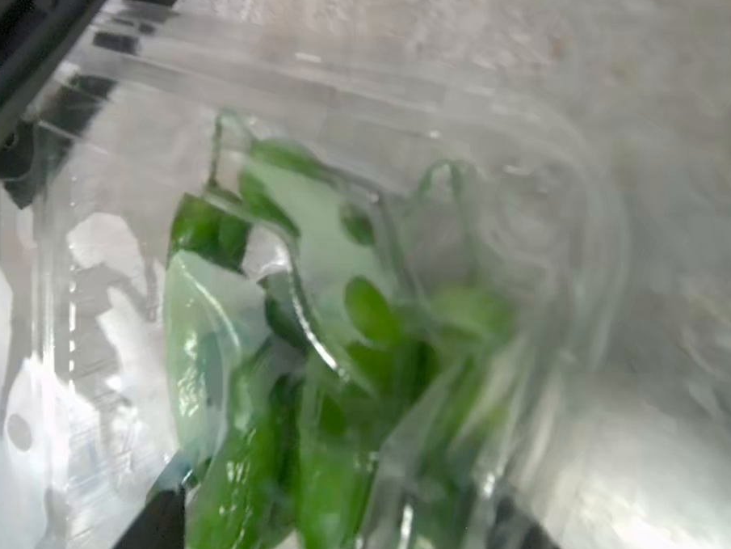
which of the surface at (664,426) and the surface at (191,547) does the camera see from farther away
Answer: surface at (664,426)
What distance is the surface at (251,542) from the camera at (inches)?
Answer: 3.5
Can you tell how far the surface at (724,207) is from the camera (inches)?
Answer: 4.0
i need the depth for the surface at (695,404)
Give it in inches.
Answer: 4.4
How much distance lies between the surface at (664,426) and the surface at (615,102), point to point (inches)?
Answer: 2.4
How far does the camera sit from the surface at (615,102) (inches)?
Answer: 4.3
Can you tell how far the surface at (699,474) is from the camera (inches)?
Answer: 4.5
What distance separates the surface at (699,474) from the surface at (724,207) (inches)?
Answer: 1.9
